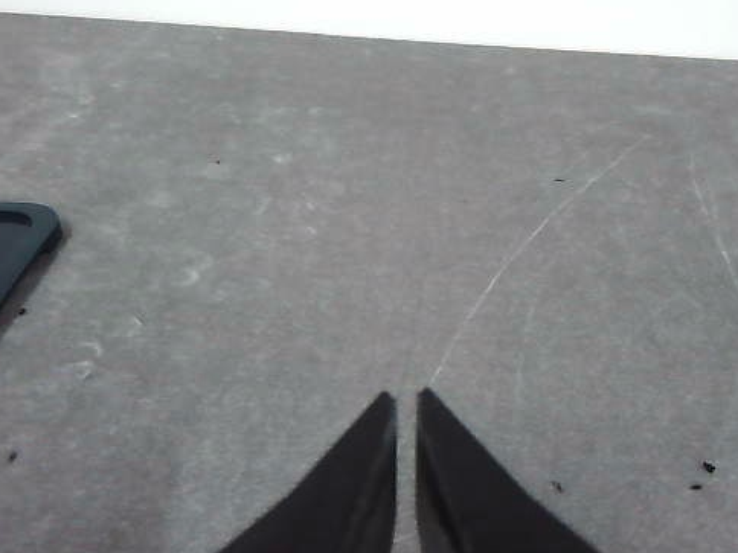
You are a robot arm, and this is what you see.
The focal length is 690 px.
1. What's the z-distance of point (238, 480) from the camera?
25.4 cm
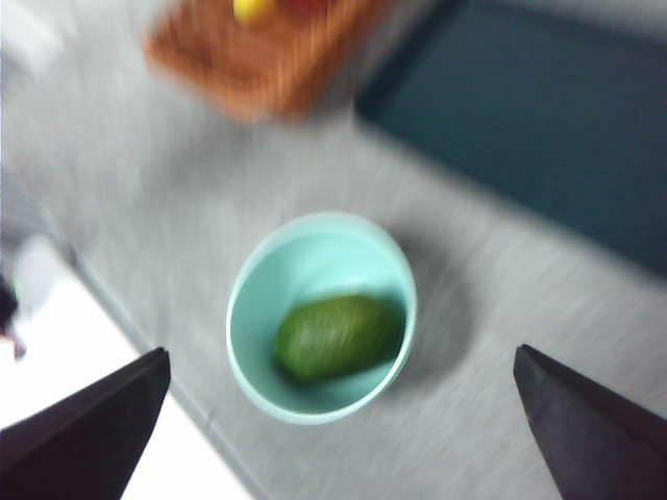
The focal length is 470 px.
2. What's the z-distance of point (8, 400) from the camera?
42.7 cm
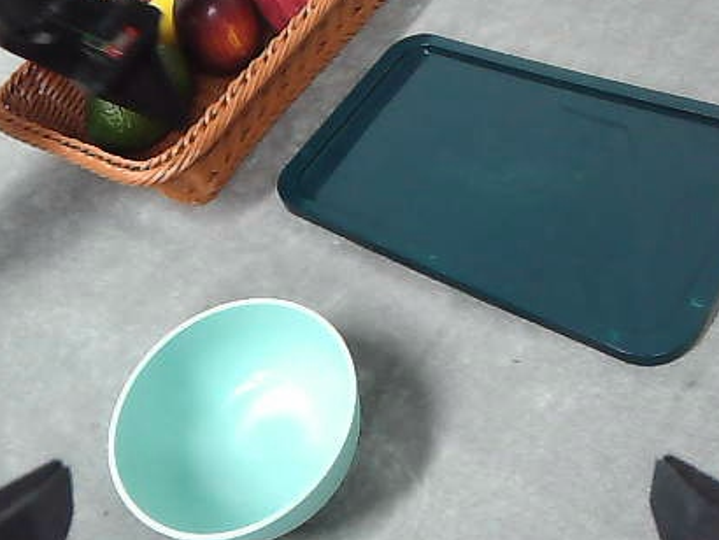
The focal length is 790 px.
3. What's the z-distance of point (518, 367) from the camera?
39.3 cm
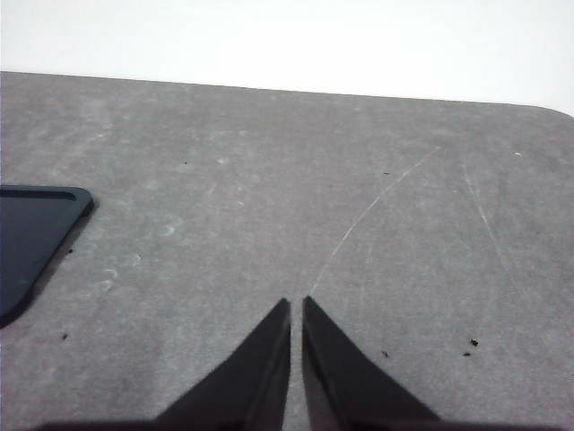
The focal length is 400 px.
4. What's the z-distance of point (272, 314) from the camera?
10.9 cm
